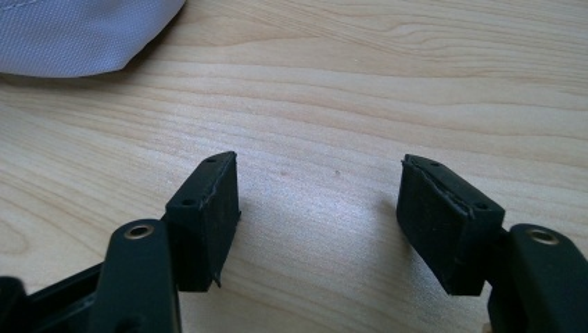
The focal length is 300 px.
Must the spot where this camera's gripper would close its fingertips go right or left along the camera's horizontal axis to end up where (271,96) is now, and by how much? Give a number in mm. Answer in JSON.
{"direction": "left", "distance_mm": 19}

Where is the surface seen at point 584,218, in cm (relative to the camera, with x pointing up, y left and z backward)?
(-1.9, -10.3, -10.7)

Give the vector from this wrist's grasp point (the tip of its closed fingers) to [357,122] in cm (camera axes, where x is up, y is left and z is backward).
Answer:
(2.5, -1.8, -1.5)

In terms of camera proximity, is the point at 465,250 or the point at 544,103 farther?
the point at 544,103

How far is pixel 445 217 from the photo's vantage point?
0.071 metres

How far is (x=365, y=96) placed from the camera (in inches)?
5.28

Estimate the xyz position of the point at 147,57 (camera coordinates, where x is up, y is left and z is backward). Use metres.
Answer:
(0.053, 0.071, -0.146)

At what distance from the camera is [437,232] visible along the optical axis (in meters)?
0.074

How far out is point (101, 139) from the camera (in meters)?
0.123

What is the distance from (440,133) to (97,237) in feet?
0.444

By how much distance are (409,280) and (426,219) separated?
0.095 feet

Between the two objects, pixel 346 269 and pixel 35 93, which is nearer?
pixel 346 269

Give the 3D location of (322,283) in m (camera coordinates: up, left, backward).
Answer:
(-0.038, -0.009, -0.096)

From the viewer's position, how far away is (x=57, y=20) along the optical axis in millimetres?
108

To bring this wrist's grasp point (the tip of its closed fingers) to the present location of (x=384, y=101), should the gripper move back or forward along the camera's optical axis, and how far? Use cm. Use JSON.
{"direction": "forward", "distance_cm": 2.0}

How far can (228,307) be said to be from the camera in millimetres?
93

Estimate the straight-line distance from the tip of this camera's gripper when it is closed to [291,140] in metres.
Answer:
0.022

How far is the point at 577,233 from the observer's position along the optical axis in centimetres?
10.4

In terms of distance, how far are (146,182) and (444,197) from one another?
101 mm

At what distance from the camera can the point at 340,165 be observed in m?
0.117

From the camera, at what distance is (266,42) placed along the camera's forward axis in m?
0.151

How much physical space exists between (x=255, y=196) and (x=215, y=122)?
1.52 inches

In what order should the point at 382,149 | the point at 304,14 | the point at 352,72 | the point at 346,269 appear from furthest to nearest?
the point at 304,14
the point at 352,72
the point at 382,149
the point at 346,269

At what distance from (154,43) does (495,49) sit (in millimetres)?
171

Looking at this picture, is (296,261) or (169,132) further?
(169,132)

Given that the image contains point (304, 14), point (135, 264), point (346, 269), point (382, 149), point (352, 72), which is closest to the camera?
point (135, 264)

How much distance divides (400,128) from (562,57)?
0.097m
